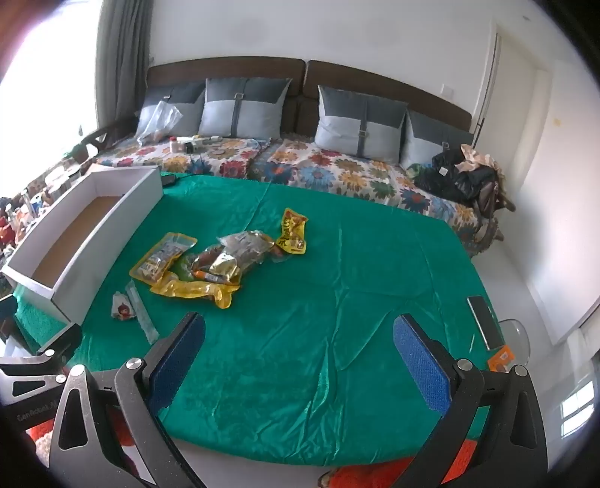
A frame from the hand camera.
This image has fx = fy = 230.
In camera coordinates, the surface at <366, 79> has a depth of 46 inches.
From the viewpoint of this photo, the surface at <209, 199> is 25 inches away.
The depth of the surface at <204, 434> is 9 inches.
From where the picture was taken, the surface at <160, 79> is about 47 inches away.
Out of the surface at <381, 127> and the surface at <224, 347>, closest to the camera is the surface at <224, 347>.
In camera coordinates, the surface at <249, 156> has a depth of 43 inches.
